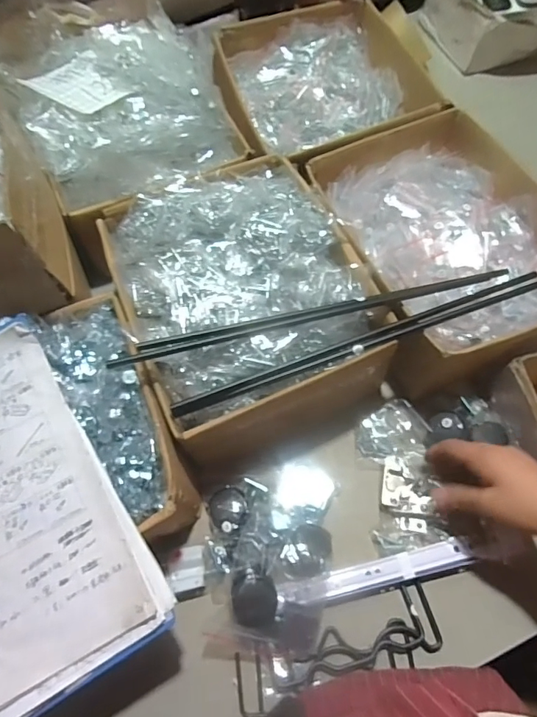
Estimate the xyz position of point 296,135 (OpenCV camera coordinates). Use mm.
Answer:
(45, -354, 726)

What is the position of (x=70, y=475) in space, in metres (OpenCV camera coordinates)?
(-0.173, 0.102, 0.400)

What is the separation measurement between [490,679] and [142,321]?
0.49m

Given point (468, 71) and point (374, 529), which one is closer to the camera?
point (374, 529)

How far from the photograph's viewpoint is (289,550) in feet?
1.51

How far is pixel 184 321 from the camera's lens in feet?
1.58

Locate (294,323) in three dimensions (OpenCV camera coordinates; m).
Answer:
(0.027, -0.036, 0.477)

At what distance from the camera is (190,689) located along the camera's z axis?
1.703ft

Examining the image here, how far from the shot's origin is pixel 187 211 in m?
0.54

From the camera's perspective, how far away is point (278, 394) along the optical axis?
1.532 feet

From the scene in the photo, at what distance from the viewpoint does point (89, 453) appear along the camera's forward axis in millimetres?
406

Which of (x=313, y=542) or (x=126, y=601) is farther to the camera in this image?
(x=313, y=542)

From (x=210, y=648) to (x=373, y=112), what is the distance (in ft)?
2.57

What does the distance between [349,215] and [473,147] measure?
0.671 feet

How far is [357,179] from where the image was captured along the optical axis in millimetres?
613

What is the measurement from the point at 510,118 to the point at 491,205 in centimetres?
40.2

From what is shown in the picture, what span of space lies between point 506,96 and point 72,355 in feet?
2.96

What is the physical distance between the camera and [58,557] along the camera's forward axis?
38.2 centimetres

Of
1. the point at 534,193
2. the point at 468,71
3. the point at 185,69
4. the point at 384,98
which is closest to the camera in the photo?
the point at 534,193

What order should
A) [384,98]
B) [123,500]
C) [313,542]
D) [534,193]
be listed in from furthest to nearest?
[384,98]
[534,193]
[313,542]
[123,500]

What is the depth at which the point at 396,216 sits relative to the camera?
0.57 meters

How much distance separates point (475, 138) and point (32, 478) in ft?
2.18

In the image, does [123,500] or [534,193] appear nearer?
[123,500]
